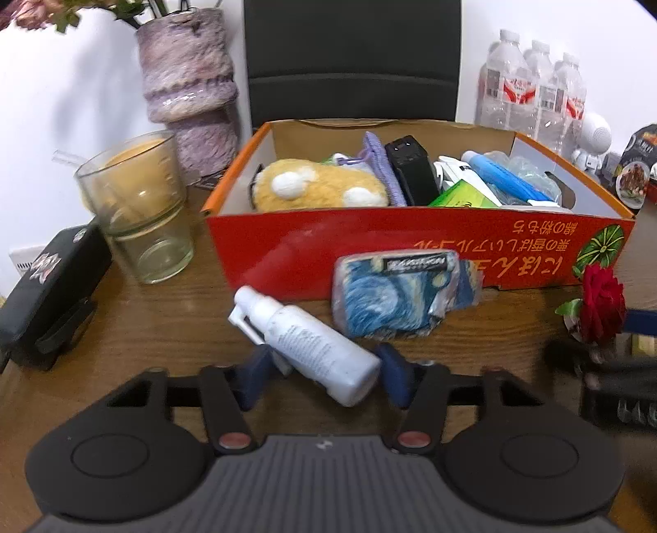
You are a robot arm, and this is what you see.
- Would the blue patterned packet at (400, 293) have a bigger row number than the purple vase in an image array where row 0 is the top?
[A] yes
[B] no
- A
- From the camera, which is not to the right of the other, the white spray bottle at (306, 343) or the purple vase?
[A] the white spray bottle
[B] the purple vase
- B
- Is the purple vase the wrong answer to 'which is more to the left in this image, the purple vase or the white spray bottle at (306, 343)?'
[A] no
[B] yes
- A
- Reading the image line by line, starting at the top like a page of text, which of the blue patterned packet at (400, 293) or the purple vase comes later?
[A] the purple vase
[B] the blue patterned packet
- B
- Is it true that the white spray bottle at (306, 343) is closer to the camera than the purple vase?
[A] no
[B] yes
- B
